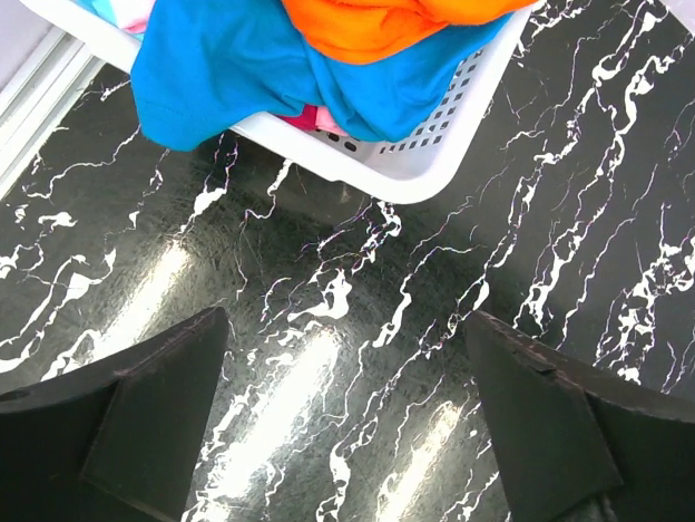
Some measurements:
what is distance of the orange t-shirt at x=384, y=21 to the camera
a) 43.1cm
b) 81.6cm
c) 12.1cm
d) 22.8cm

d

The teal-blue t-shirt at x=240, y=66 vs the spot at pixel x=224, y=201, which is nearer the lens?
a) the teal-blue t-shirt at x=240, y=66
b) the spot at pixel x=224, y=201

a

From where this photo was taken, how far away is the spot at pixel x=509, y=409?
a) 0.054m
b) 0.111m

b

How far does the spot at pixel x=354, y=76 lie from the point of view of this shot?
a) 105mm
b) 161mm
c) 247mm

c

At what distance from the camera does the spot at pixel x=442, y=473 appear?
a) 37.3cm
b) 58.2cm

a

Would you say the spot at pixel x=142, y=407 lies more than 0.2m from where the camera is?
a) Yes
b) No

b

